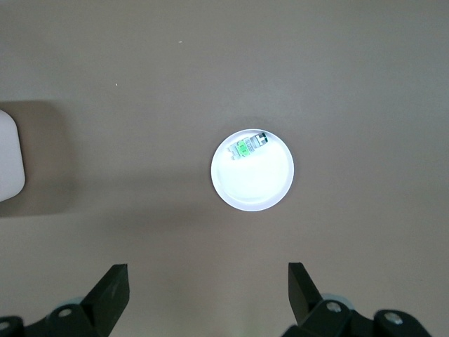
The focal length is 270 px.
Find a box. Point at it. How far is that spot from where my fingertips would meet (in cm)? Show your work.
Where the fingertips would meet: at (208, 268), depth ~ 16.4 cm
Box: at (8, 159), depth ~ 55.0 cm
Ahead = object depth - fingertip depth = 55.0 - 16.4 = 38.6 cm
Right of the fingertips ~ -43.5 cm
Down from the fingertips ~ -8.1 cm
Distance = sqrt(ahead**2 + right**2 + down**2) = sqrt(38.6**2 + (-43.5)**2 + (-8.1)**2) = 58.7 cm
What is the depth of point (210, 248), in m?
0.647
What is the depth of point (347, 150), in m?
0.620
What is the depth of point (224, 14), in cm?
57.6
